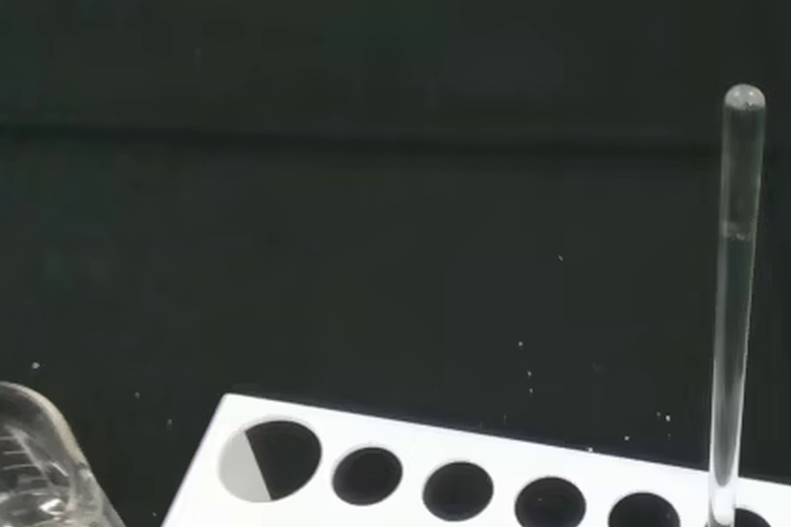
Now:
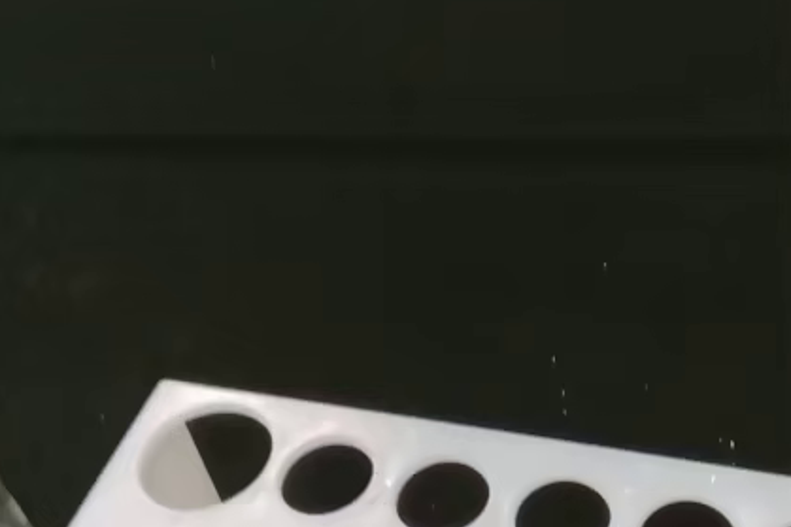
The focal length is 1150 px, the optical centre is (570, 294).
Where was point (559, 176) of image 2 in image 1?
[522, 177]
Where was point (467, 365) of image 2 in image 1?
[450, 352]
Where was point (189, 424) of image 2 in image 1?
[250, 429]
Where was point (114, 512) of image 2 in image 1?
[202, 505]
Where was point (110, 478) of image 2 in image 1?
[195, 476]
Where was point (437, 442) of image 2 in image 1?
[450, 445]
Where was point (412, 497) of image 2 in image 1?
[433, 490]
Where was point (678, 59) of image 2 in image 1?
[624, 64]
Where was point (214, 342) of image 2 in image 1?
[230, 330]
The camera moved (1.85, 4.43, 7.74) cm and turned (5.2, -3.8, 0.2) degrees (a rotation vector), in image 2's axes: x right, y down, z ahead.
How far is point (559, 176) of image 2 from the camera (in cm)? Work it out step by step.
Match in image 1: (522, 177)
Lens distortion: small
Without the rotation = (522, 177) rotated by (-5.2, 3.8, -0.2) degrees = (598, 282)
Shift in y = 282 - 176 = 106 px
Pixels from centre = 282 - 294 = -12 px
Depth = (focal length · move down - pixels from centre · move ahead) / shift = (1150 · 4.43 - (-12) · 7.74) / 106 = (5094.5 - (-92.88)) / 106 = 5187.38 / 106 = 48.9 cm
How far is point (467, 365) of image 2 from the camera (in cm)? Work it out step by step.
Match in image 1: (450, 352)
Lens distortion: small
Without the rotation = (450, 352) rotated by (-5.2, 3.8, -0.2) degrees = (526, 457)
Shift in y = 457 - 365 = 92 px
Pixels from centre = 457 - 294 = 163 px
Depth = (focal length · move down - pixels from centre · move ahead) / shift = (1150 · 4.43 - 163 · 7.74) / 92 = (5094.5 - 1261.62) / 92 = 3832.88 / 92 = 41.7 cm
